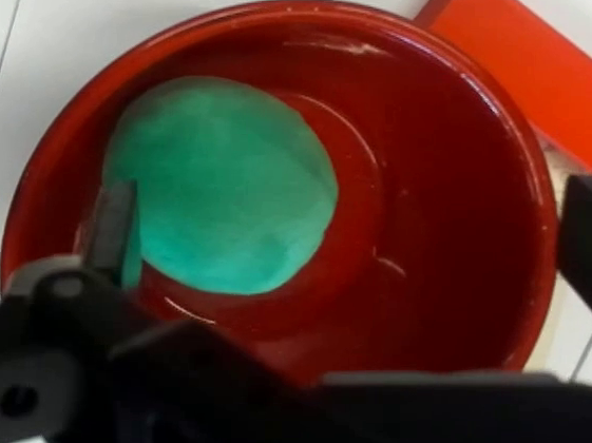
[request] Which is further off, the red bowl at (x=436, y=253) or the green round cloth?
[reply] The more distant is the red bowl.
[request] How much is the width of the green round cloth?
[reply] 2.5 in wide.
